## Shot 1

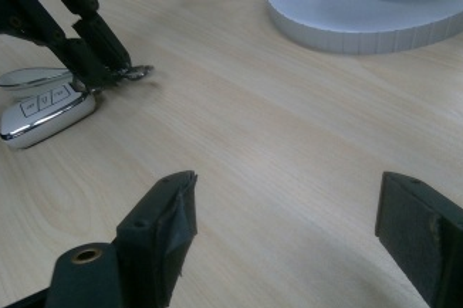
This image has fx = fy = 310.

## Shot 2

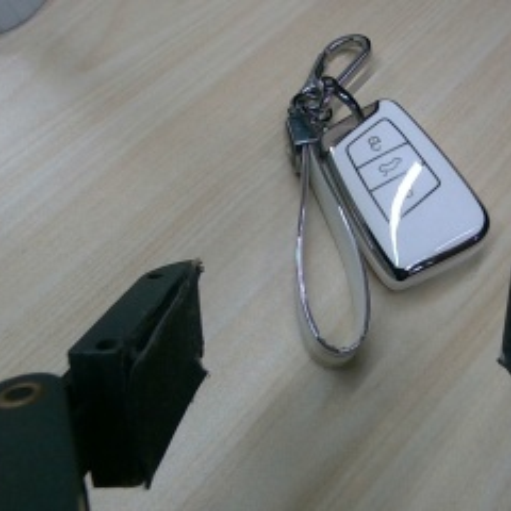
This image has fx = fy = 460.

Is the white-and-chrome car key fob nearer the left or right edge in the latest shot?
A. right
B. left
A
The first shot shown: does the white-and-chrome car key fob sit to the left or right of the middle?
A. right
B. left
B
